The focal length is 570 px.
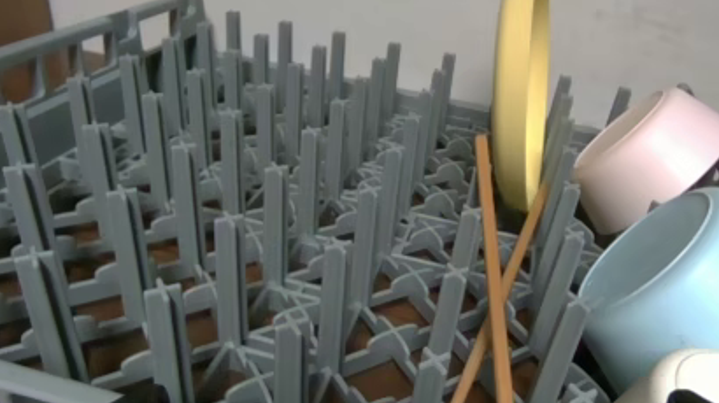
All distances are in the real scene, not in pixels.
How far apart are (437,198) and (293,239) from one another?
0.120m

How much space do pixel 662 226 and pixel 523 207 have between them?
0.119 metres

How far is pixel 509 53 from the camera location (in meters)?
0.325

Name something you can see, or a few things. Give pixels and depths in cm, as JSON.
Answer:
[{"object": "plate", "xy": [519, 76], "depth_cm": 32.6}]

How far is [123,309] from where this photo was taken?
314 millimetres

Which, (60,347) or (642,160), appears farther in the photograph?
(642,160)

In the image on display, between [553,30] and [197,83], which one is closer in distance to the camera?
[197,83]

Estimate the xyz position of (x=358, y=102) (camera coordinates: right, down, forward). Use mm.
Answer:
(1, -85, 496)

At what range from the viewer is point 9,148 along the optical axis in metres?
0.370

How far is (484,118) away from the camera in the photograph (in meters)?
0.572

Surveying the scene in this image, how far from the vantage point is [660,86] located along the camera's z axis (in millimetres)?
535

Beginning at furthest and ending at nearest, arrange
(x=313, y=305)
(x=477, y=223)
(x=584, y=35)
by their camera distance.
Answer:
(x=584, y=35) → (x=313, y=305) → (x=477, y=223)

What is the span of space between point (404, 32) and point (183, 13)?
0.217 meters

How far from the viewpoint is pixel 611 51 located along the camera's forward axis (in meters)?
0.534

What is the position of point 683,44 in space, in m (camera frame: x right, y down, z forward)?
(0.307, -0.149, 0.513)

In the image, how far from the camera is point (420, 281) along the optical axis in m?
0.350

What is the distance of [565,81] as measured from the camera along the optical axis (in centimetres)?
50.4

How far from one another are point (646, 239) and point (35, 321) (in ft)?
0.916
